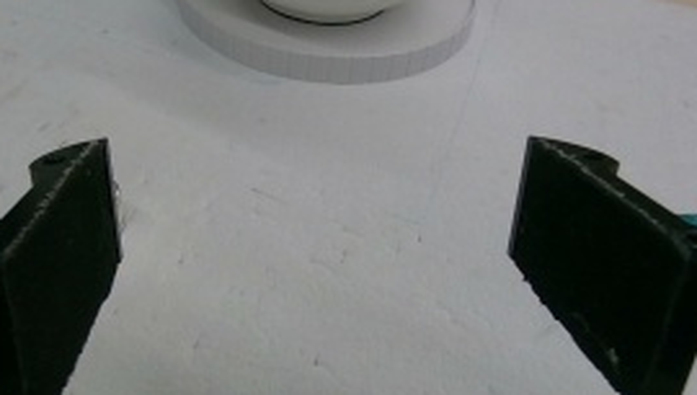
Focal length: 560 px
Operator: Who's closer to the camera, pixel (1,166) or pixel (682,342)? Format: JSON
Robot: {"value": "pixel (682,342)"}
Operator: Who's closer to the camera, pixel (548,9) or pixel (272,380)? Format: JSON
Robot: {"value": "pixel (272,380)"}
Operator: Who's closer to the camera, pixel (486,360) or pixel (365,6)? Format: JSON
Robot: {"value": "pixel (486,360)"}
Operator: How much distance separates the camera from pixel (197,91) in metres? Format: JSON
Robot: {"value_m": 0.252}
